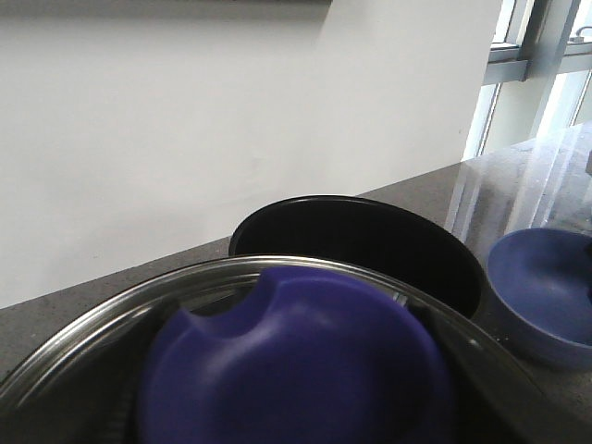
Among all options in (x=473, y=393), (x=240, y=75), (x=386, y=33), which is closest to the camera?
(x=473, y=393)

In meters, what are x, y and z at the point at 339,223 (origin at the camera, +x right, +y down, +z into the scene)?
(0.038, 0.017, 0.396)

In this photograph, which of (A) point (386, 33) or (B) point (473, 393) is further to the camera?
(A) point (386, 33)

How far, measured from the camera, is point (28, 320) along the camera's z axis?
1.370ft

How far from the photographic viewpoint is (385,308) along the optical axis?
94 mm

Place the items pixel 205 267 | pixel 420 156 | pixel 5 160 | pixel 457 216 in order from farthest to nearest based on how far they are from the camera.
pixel 420 156 → pixel 457 216 → pixel 5 160 → pixel 205 267

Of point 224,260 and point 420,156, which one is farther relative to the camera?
point 420,156

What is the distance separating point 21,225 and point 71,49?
15.9 centimetres

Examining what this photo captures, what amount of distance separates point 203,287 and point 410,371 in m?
0.099

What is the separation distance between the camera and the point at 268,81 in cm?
51.1

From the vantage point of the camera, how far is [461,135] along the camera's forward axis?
83.7cm

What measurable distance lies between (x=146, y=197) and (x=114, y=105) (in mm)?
102

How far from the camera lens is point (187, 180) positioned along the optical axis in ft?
1.628

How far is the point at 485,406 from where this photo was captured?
0.072 m

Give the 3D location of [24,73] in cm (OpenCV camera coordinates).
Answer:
(-21.1, -10.1, 35.8)

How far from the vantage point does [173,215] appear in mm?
504

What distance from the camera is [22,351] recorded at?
0.387 meters

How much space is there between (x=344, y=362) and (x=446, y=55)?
700 mm

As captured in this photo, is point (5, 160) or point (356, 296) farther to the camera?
point (5, 160)

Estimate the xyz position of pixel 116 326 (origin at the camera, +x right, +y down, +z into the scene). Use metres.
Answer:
(-0.059, 0.040, 0.151)

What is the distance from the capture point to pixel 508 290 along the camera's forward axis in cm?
47.1

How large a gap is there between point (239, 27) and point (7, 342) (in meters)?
0.358

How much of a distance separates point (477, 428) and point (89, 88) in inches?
15.85
